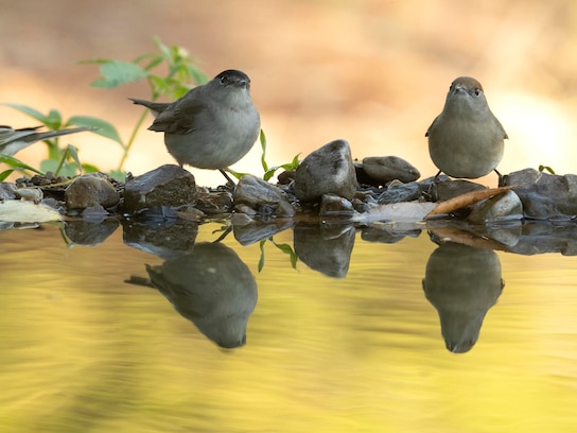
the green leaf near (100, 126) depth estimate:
1.311 m
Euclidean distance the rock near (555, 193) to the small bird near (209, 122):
0.280 m
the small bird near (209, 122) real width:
0.080 m
